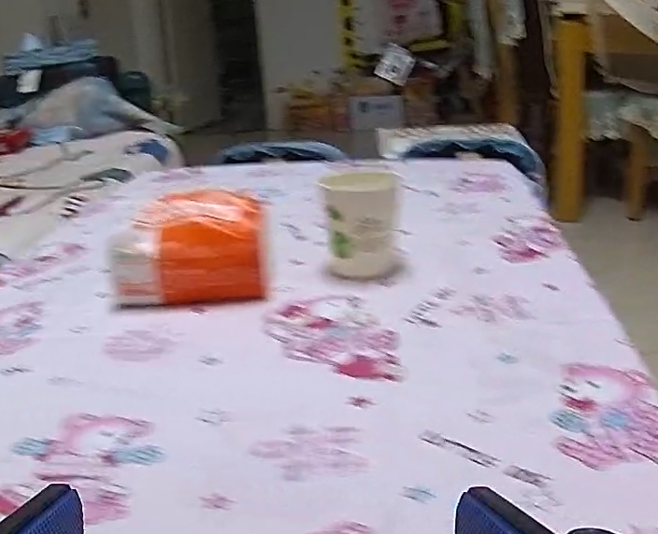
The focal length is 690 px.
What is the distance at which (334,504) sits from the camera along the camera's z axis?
0.29 m

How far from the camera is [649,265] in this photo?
5.625 ft

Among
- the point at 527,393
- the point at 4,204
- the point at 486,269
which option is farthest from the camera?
the point at 4,204

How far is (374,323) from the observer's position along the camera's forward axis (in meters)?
0.47

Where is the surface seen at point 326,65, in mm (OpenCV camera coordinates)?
(-2, -1214, 4079)

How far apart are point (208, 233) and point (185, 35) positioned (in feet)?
14.07

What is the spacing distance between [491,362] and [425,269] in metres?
0.17

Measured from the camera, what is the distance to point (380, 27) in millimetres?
3965

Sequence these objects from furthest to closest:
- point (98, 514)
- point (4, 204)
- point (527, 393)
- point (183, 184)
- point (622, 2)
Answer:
point (622, 2) > point (4, 204) > point (183, 184) > point (527, 393) > point (98, 514)

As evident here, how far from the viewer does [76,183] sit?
1.42 metres

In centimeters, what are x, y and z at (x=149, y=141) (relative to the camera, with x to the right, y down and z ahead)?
(-46.2, -33.2, 175.1)

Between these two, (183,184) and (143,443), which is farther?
(183,184)

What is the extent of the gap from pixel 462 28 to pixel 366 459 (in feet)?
12.76

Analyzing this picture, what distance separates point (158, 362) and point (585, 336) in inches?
10.83

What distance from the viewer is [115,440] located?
0.34 m

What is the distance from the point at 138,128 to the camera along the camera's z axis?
185.6cm

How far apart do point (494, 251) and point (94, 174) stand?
112.0 cm

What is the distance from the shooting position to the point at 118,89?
6.336ft

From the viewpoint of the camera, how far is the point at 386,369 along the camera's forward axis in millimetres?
405

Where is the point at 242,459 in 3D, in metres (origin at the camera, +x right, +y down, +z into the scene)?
(-0.041, 0.092, 0.324)

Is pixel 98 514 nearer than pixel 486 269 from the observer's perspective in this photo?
Yes

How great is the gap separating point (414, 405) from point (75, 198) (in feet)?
3.56

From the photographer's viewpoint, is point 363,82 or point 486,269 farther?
point 363,82
